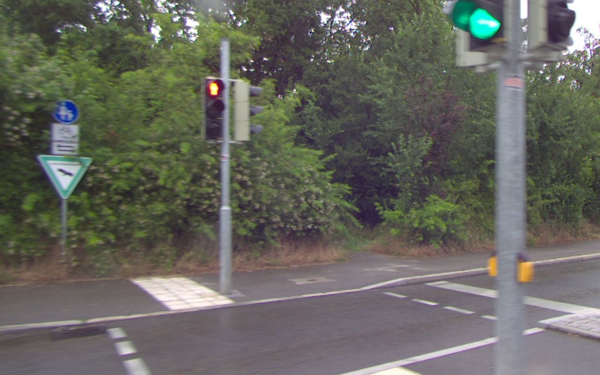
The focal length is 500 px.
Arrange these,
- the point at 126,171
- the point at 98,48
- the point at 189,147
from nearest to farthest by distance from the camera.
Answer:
the point at 126,171, the point at 189,147, the point at 98,48

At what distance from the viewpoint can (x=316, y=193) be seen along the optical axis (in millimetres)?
11895

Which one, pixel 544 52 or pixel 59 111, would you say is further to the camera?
pixel 59 111

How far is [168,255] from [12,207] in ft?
9.28

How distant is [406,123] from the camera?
1376 centimetres

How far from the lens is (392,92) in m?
14.1

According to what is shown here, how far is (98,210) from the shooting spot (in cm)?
1013

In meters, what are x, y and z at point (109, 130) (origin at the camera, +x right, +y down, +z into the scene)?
(-3.76, -1.11, 10.46)

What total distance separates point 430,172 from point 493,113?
11376mm

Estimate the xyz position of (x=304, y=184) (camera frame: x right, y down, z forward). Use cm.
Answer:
(12, -6, 1167)

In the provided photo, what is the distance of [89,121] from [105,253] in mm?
3460

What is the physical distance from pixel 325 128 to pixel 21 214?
41.4ft

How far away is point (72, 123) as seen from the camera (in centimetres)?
966

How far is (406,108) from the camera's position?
547 inches

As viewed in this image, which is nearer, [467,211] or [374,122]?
[467,211]

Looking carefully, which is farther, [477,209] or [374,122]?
[374,122]

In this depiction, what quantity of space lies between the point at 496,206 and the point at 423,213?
968cm

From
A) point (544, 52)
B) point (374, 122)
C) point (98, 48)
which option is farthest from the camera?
point (98, 48)

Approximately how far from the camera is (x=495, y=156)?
3.21 m

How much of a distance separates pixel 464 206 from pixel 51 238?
34.6ft

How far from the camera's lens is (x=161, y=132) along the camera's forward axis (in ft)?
37.3

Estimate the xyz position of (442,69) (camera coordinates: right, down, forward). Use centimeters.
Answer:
(392, -313, 1327)

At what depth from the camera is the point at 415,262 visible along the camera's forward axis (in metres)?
10.2
